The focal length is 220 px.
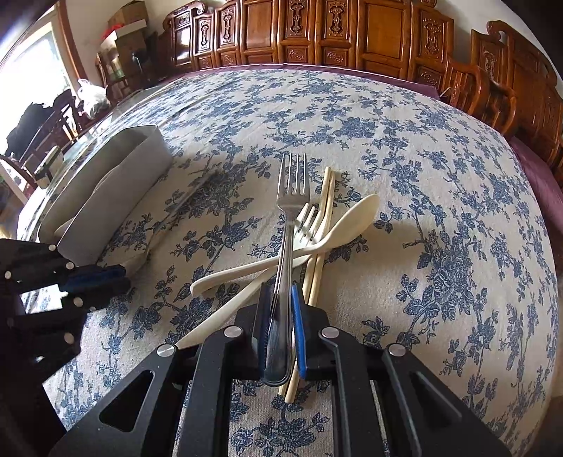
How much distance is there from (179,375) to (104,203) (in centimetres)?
20.1

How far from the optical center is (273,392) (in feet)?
0.354

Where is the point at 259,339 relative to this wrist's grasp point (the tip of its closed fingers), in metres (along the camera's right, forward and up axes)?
(-0.009, -0.052, -0.003)

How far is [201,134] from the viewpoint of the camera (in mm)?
279

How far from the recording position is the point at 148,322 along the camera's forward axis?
0.451ft

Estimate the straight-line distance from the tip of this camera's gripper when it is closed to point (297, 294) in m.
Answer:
0.022

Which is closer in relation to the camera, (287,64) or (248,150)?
(248,150)

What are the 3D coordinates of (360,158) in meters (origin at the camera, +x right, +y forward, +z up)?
(0.087, 0.212, 0.085)

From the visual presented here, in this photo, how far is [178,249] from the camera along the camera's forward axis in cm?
17.2

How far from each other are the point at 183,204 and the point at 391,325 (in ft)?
0.691

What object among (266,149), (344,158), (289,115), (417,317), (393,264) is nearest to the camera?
(417,317)

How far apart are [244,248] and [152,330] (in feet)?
0.325

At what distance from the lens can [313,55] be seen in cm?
83.6

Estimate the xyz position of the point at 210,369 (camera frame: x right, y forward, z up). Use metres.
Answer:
(-0.022, 0.058, -0.043)

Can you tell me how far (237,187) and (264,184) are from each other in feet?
0.086

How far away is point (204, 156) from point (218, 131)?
2.54 inches

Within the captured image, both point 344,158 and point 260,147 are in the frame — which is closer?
point 344,158

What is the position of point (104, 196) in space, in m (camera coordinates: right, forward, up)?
(-0.181, 0.166, 0.042)

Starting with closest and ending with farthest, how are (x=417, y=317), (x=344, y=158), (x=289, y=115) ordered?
1. (x=417, y=317)
2. (x=344, y=158)
3. (x=289, y=115)

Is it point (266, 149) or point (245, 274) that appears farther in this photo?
point (266, 149)

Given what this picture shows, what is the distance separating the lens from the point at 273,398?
0.105 meters

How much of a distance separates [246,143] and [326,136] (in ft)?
0.321

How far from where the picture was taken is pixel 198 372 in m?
0.056

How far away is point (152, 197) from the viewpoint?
0.706 ft

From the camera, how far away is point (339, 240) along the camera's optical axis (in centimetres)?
14.8

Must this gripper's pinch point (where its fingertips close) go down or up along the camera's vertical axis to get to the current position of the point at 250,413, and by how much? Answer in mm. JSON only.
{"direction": "down", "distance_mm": 72}

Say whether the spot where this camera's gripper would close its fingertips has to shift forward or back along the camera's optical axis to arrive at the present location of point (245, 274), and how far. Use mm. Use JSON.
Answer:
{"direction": "forward", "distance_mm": 19}
